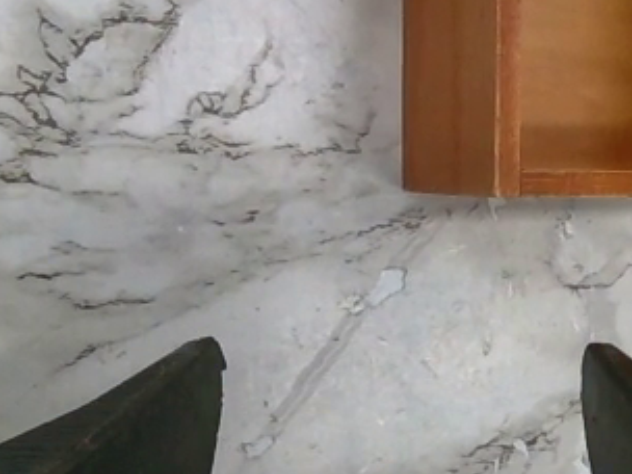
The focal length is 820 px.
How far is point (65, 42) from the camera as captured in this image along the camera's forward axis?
194 millimetres

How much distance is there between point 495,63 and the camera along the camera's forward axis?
6.90 inches

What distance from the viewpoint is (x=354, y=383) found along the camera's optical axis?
22.3 centimetres

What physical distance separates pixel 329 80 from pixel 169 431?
117mm

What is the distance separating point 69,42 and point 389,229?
91 mm

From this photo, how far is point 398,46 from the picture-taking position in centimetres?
22.0

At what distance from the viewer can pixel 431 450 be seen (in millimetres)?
233

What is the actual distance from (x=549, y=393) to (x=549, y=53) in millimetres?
104

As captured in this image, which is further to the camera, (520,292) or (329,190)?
(520,292)

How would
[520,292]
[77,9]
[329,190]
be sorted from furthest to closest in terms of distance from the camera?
[520,292] → [329,190] → [77,9]

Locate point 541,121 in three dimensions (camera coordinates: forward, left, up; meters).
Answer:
(0.235, -0.067, 0.034)

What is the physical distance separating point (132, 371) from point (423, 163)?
0.291 feet

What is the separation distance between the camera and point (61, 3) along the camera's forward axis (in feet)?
0.634

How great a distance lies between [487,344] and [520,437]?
0.033 meters

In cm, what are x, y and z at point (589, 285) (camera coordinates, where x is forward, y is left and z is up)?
(24.7, -8.6, -1.5)

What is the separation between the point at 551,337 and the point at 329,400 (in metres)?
0.074

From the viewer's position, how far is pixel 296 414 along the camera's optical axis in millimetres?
218

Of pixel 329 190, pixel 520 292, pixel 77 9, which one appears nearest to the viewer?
pixel 77 9

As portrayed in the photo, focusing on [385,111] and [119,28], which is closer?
[119,28]

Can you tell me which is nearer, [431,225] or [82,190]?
[82,190]

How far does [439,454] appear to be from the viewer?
0.234 meters

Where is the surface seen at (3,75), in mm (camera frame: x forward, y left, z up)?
(190, 68, 35)

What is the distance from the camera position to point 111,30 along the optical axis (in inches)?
7.75
